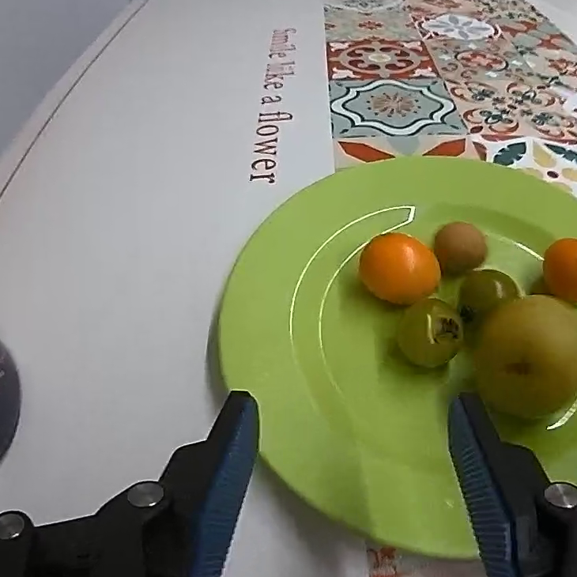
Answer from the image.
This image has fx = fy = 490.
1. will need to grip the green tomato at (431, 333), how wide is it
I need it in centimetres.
~2.8 centimetres
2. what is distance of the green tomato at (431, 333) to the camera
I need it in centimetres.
~19.7 centimetres
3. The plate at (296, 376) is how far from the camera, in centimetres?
~20.0 centimetres
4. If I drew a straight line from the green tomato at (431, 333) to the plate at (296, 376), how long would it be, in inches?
~2.3 inches
